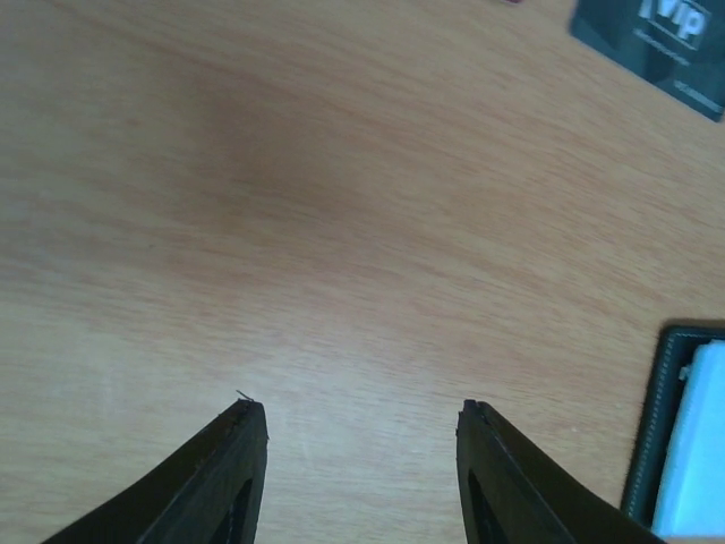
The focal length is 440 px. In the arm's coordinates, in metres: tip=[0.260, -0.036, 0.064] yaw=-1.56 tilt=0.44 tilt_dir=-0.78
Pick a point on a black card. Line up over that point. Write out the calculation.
Black card: at (665, 40)
Spot straight below the gripper: (308, 343)
Error right in the image ≈ 0.138 m
Error up in the image ≈ 0.110 m
Image right, in the arm's axes = (cos(yaw), sin(yaw)) = (cos(-1.56), sin(-1.56)) = (0.011, -1.000)
Image up, in the arm's axes = (-sin(yaw), cos(yaw)) = (1.000, 0.011)
Move = error right × image right + error up × image up = 0.138 × (0.011, -1.000) + 0.110 × (1.000, 0.011) = (0.112, -0.137) m
Goal = tip + move = (0.260, -0.036) + (0.112, -0.137) = (0.372, -0.173) m
Distance to move = √(0.112² + (-0.137)²) = 0.177 m
Lined up before moving (within 0.02 m)? 0.177 ≥ 0.02, so no
